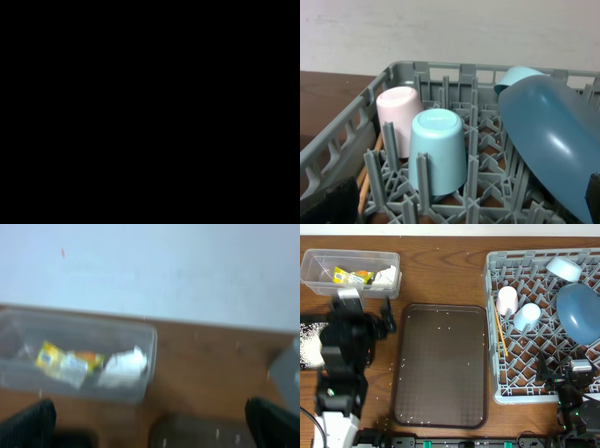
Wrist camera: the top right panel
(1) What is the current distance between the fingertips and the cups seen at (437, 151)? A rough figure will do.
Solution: The cups seen at (437, 151) sits 0.15 m from the gripper's fingertips.
